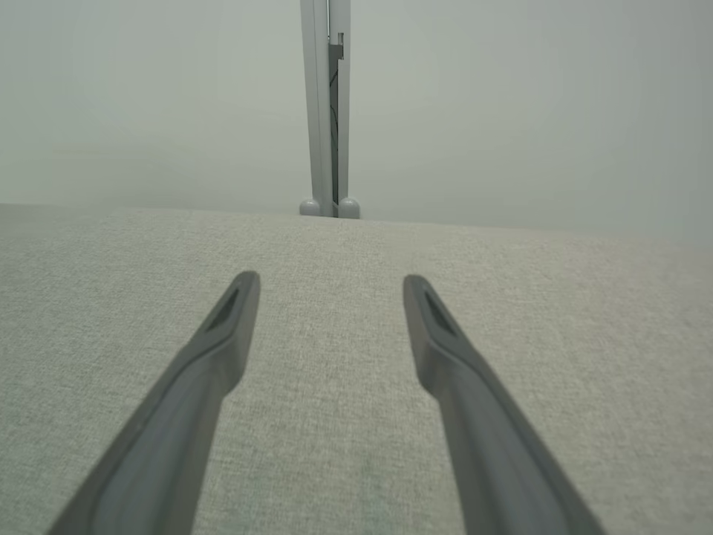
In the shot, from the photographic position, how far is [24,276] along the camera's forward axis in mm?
253

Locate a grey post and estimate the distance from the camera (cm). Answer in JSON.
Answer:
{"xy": [326, 111], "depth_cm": 55.5}

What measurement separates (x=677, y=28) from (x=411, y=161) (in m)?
0.367

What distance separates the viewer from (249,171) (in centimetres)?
62.3

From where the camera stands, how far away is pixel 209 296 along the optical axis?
0.779 feet

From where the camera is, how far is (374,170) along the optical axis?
609mm

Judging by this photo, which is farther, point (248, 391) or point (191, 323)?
point (191, 323)

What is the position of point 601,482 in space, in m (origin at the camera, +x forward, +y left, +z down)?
(0.154, -0.103, 0.091)

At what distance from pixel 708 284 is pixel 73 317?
446 millimetres

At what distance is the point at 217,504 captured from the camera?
0.139 metres

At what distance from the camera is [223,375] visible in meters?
0.076

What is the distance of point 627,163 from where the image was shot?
0.547 meters

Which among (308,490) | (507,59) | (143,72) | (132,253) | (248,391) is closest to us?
(308,490)

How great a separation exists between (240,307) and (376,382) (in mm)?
119

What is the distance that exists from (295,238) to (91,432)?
199mm

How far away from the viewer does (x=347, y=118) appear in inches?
22.19

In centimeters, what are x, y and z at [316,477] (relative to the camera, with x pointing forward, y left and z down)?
(14.9, 1.7, 8.7)

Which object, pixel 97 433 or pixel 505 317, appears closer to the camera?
pixel 97 433
